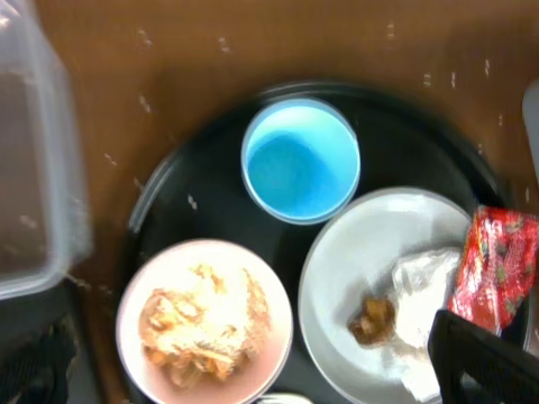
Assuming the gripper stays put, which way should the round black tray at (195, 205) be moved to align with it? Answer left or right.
right
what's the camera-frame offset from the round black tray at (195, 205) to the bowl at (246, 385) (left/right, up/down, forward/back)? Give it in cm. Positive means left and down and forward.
(-4.3, 13.3, -3.8)
